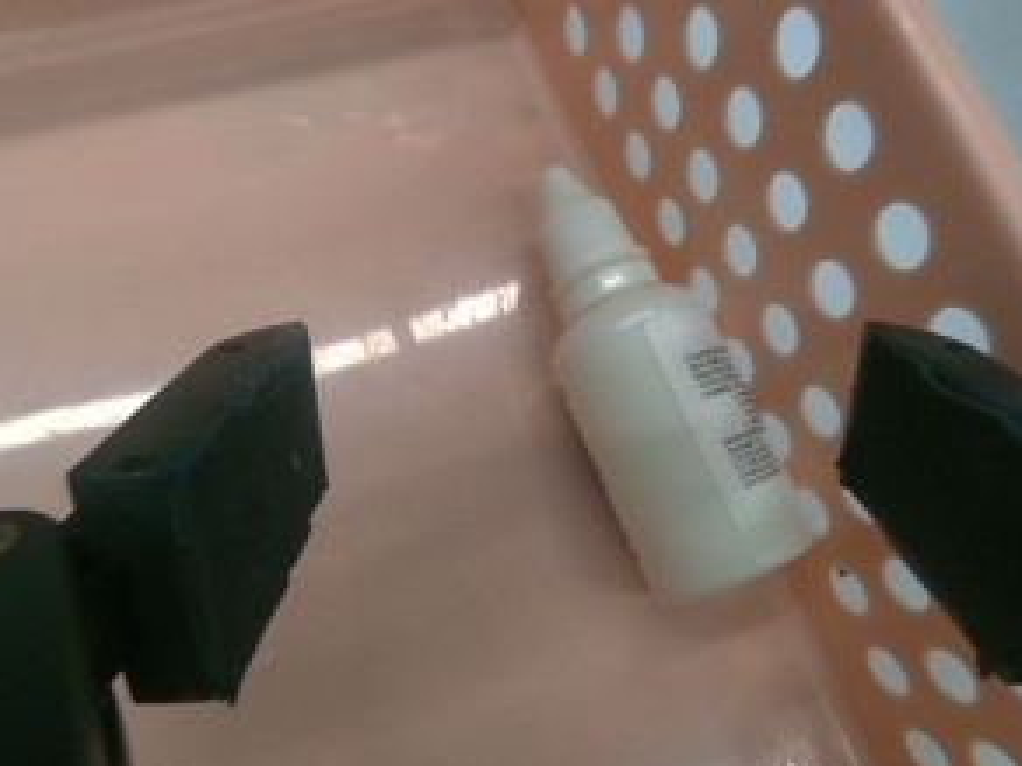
[request] Looking at the white dropper bottle, how wide is it in centimeters? A rough figure will do.
[reply] 3 centimeters
[request] Range to the white dropper bottle in centimeters? A rough figure will do.
[reply] 13 centimeters
